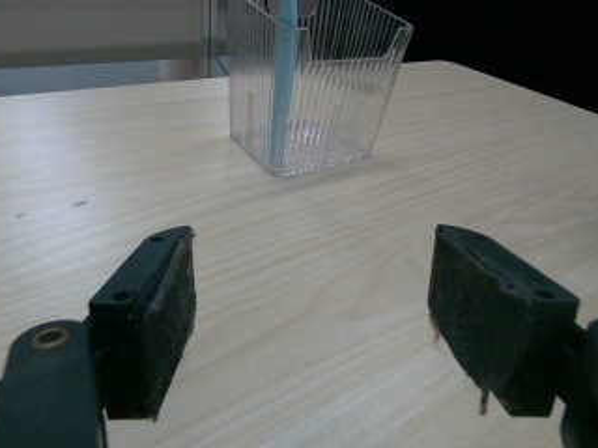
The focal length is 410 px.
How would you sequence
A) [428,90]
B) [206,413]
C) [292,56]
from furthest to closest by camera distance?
[428,90]
[292,56]
[206,413]

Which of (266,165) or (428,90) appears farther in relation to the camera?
(428,90)

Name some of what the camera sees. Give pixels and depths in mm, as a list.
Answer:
- blue stick (283, 79): 259 mm

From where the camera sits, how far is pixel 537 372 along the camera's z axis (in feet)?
0.23

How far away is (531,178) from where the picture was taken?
36.1 cm

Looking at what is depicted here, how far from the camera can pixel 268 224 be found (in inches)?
10.04

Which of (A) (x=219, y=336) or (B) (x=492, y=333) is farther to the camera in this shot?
(A) (x=219, y=336)

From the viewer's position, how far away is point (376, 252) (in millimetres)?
248

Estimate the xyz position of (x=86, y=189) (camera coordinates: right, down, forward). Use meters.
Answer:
(-0.138, -0.023, 0.257)

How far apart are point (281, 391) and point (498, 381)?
10.7 cm

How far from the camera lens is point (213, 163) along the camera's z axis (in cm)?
30.7

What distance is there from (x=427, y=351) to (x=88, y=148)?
271 millimetres

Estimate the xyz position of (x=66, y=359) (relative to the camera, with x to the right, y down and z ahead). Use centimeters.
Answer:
(-3.5, 2.0, 5.9)

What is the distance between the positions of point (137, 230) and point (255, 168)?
0.11 metres

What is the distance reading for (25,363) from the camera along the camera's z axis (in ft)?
0.19

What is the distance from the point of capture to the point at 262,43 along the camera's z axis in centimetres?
26.3

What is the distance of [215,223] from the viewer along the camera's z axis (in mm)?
248

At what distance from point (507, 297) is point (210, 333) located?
140 mm
